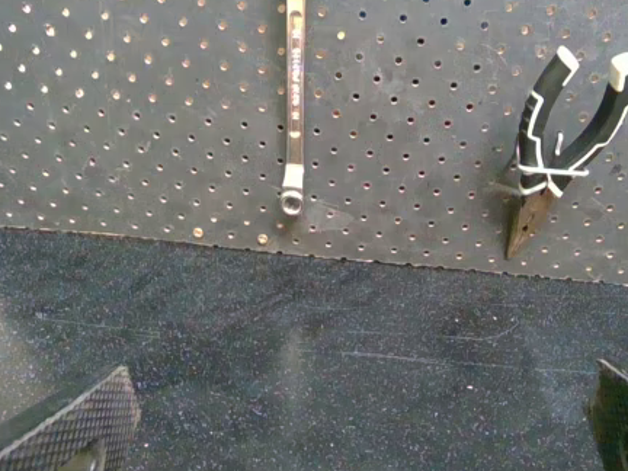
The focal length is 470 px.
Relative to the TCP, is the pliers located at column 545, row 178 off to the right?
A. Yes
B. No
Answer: A.
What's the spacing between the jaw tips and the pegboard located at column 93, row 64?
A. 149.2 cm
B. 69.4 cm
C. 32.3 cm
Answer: C.
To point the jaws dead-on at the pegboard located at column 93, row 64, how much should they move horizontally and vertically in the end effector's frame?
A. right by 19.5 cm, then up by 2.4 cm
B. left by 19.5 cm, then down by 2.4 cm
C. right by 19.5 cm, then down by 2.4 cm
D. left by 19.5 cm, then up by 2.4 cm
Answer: D.
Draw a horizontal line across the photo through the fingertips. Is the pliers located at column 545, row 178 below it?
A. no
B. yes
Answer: A.
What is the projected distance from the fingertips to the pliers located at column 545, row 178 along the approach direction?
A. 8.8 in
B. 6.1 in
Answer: A.
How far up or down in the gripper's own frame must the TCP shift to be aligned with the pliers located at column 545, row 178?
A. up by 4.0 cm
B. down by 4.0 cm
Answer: B.
